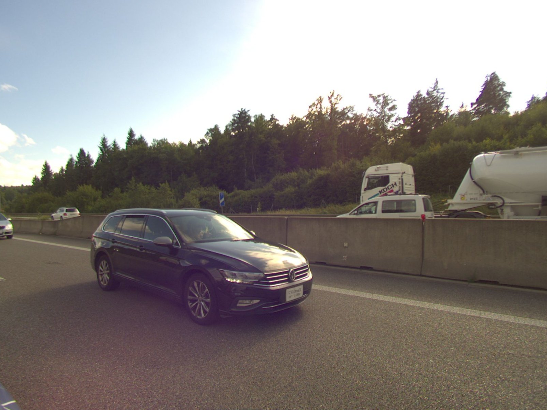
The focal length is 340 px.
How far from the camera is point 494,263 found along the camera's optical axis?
260 inches

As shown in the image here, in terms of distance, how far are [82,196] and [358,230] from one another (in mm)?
71085

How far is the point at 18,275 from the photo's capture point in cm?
757

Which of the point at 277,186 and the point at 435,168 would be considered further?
the point at 277,186

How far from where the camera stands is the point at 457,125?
58.3m

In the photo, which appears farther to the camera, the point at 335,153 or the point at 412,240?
the point at 335,153

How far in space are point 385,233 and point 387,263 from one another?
67cm

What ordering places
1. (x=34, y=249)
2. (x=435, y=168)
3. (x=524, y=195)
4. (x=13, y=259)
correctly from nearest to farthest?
(x=13, y=259)
(x=34, y=249)
(x=524, y=195)
(x=435, y=168)

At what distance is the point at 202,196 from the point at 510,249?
51780 mm

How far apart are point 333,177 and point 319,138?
1552 inches

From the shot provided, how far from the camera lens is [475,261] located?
6.76 metres

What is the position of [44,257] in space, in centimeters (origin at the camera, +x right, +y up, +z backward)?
(-730, -164, -1041)

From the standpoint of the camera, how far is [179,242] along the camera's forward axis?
6.04m

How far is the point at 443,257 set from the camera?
7128 millimetres

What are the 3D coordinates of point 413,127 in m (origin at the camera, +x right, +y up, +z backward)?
(22.96, 12.36, -57.74)

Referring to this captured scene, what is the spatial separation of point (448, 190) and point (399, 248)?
11.9 metres

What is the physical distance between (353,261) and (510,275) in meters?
2.95

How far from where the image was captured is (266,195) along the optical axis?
48784 mm

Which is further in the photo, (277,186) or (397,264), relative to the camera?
(277,186)

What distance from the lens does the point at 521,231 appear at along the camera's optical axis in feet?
20.9

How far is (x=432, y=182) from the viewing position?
1698 centimetres

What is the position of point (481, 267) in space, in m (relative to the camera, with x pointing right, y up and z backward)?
(3.87, -1.13, -6.64)

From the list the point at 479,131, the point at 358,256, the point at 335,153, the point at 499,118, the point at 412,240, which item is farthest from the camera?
the point at 335,153
